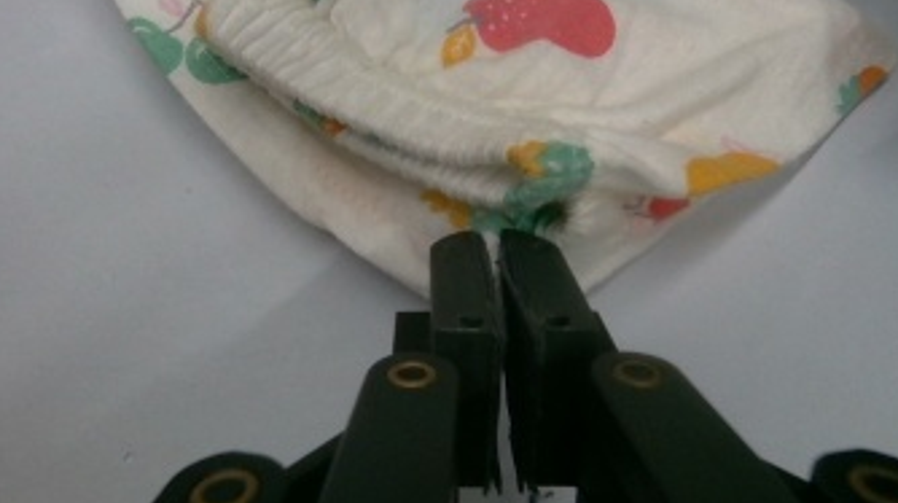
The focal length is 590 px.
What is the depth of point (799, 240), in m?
0.135
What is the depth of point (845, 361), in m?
0.125
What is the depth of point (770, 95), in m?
0.121
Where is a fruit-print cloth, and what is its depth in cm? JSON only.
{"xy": [539, 79], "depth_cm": 11.2}
